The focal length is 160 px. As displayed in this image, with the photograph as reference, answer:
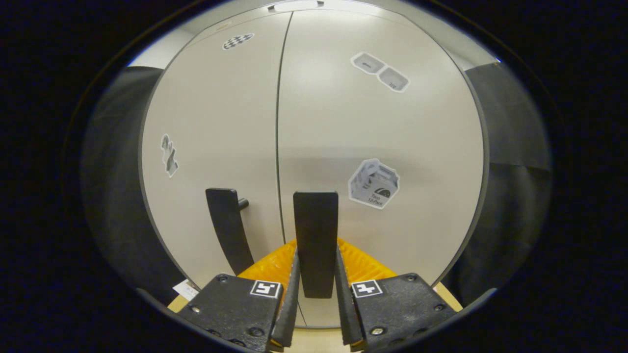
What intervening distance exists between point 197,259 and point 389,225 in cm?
27.0

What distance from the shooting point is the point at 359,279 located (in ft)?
0.233

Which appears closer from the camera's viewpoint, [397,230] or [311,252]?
[311,252]

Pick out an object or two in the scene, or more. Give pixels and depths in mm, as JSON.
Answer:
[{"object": "shoe cabinet", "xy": [343, 127], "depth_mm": 124}]

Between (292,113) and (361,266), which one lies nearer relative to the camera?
(361,266)

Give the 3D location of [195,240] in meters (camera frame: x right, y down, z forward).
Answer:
(-0.164, 0.093, 0.153)

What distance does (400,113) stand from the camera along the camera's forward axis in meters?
0.118

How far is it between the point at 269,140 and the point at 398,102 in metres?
0.127

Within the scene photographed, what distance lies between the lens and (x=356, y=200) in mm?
133

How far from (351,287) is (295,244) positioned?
0.251 feet

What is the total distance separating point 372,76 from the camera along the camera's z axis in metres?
0.113

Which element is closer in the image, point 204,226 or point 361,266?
point 361,266

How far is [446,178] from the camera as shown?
0.123 metres

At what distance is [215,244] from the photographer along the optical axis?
0.495 ft

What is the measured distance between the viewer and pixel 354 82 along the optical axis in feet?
0.379

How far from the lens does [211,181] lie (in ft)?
0.448

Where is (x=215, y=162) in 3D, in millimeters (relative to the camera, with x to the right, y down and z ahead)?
(-99, -21, 133)

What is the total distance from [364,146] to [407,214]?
87 millimetres
